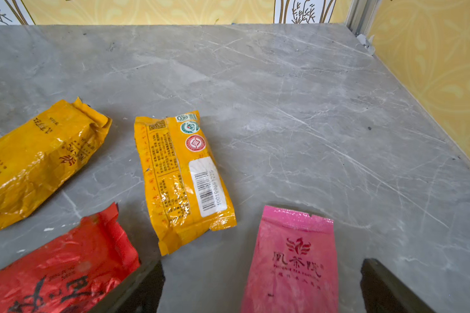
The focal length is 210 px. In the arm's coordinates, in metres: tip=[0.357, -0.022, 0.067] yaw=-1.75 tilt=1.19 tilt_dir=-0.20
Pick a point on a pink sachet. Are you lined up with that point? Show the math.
Pink sachet: pixel (290, 269)
Going straight down, the gripper lands at: (255, 286)
Error right in the image ≈ 0.022 m
Error up in the image ≈ 0.010 m
Image right, in the arm's axes = (cos(yaw), sin(yaw)) = (cos(-1.75), sin(-1.75)) = (-0.178, -0.984)
Image up, in the arm's axes = (-sin(yaw), cos(yaw)) = (0.984, -0.178)
Move = error right · image right + error up · image up = 0.022 · (-0.178, -0.984) + 0.010 · (0.984, -0.178) = (0.006, -0.023) m
New position = tip + move = (0.357, -0.022) + (0.006, -0.023) = (0.363, -0.045) m
Length of the move = √(0.006² + (-0.023)²) = 0.024 m
Lined up (within 0.02 m)? 0.024 ≥ 0.02, so no
